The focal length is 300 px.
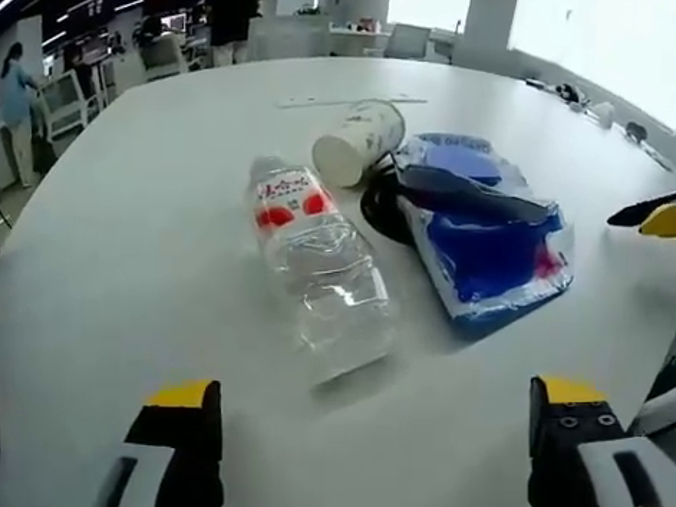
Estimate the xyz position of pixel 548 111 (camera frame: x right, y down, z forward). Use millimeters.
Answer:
(648, -452, 702)

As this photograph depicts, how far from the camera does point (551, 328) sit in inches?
6.74

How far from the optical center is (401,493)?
10.7 centimetres

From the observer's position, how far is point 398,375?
0.154m

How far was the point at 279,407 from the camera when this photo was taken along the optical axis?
140mm

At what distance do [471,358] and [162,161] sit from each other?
1.277 feet

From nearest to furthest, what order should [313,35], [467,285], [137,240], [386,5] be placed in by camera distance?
[467,285] < [137,240] < [313,35] < [386,5]

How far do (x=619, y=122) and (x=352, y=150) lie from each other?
8.114 ft

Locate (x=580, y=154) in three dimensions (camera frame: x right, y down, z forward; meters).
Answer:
(0.490, -0.206, 0.448)

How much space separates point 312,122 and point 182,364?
0.363m

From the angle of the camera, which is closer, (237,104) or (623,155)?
(237,104)

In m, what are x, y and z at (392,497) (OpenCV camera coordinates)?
(0.021, 0.114, 0.106)

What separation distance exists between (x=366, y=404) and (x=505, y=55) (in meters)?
3.163

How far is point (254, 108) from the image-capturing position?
46.1cm

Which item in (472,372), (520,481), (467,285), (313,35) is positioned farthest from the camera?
(313,35)

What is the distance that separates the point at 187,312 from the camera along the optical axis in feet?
0.586

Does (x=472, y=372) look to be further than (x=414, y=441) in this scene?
Yes

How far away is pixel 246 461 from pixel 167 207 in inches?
9.16

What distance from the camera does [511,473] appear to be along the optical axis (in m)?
0.107

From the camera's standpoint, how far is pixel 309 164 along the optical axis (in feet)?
1.032

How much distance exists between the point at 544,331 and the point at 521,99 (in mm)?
896

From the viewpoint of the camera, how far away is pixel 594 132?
0.653 meters

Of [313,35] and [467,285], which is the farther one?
[313,35]
